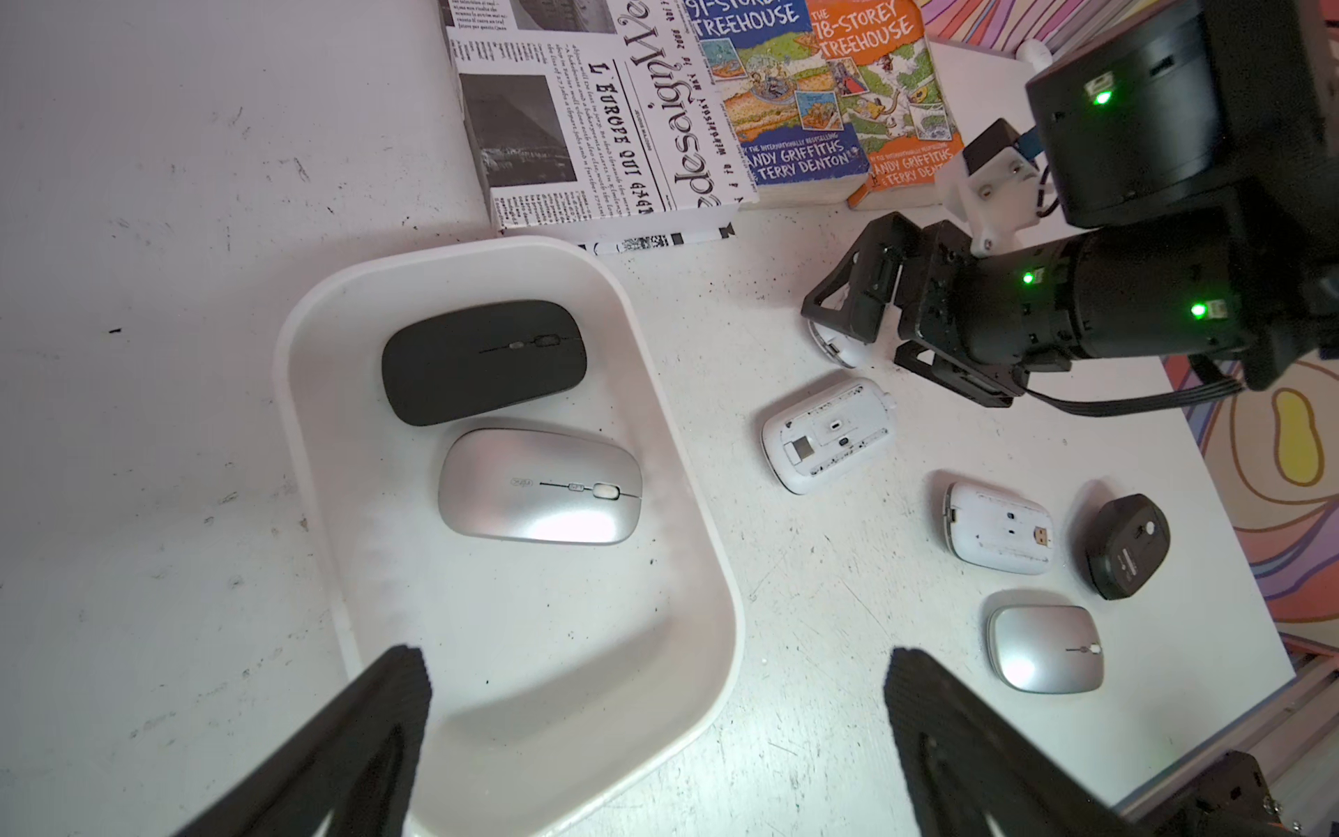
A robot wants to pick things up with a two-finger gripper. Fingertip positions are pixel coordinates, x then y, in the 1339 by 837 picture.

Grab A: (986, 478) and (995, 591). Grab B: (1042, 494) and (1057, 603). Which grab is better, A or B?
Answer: A

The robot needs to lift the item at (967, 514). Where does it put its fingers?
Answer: [[980, 481], [987, 585]]

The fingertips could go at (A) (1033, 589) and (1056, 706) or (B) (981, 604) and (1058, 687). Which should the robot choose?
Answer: A

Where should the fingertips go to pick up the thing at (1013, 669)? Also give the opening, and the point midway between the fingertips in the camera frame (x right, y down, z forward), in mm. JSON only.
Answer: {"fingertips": [[1027, 589], [1048, 705]], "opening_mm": 76, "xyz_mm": [280, 168, 358]}

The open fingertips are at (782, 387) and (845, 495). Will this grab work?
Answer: Yes

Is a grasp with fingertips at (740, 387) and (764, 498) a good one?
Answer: No

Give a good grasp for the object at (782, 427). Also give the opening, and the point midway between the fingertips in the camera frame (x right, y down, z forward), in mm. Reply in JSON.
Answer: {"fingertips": [[798, 387], [846, 488]], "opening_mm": 76, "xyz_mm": [110, 18, 344]}

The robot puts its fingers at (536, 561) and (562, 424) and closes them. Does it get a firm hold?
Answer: Yes

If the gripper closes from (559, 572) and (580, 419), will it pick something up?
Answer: Yes

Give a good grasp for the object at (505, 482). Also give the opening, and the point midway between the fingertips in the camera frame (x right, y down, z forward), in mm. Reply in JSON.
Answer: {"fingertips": [[535, 564], [550, 421]], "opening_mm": 77, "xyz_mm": [-75, 43, 273]}

